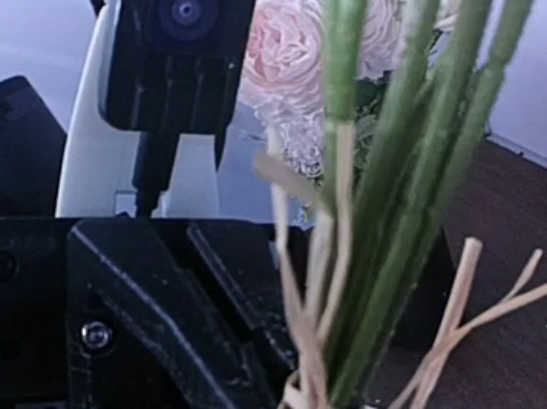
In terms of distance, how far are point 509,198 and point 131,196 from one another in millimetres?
669

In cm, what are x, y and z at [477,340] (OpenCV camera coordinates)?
(21.9, 14.2, 51.4)

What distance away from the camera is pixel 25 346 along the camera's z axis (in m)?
0.125

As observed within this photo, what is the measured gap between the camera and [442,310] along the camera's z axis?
505 mm

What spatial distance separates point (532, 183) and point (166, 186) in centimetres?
70.2

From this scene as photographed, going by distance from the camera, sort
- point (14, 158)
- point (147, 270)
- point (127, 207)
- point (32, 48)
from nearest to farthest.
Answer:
point (147, 270), point (127, 207), point (14, 158), point (32, 48)

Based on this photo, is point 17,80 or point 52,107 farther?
point 52,107

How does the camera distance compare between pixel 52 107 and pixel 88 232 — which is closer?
pixel 88 232

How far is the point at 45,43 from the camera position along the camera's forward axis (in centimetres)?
65.4

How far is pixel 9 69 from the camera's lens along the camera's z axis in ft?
2.141

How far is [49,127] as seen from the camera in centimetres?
19.9

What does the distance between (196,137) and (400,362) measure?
0.462 meters

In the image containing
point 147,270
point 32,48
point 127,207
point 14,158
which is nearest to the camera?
point 147,270

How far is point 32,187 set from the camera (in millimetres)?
187

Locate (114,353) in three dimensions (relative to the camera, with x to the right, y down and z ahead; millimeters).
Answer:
(-36, 33, 109)

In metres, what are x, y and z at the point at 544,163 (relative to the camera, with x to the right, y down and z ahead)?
(0.428, -0.074, 0.748)

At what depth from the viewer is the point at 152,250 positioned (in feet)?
0.362

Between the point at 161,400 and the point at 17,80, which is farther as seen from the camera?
the point at 17,80

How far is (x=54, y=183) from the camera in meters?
0.191

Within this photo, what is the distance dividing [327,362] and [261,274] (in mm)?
44

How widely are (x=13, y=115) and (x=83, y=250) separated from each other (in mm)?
109

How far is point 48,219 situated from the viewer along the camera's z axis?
122 millimetres

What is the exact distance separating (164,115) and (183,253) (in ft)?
0.115
